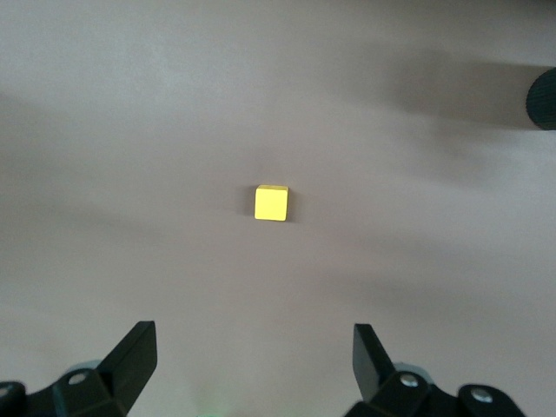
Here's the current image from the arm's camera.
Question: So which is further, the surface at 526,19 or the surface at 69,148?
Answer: surface at 69,148

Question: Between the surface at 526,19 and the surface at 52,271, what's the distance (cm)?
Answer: 90.8

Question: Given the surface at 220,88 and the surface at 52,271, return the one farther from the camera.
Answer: surface at 52,271

